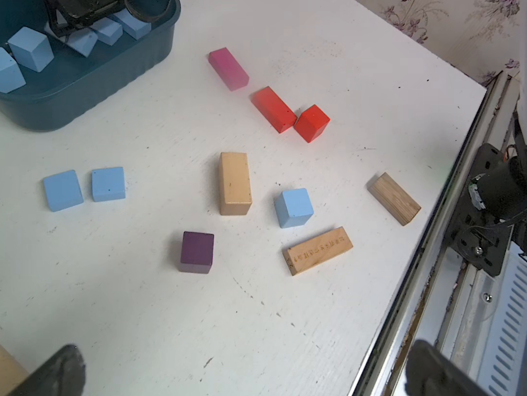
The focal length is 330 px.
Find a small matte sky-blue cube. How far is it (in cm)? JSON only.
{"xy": [293, 203], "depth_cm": 35.0}
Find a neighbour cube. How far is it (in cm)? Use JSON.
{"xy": [196, 261], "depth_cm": 30.0}
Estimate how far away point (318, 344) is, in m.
0.315
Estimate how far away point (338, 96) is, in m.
0.489
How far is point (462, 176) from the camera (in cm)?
46.0
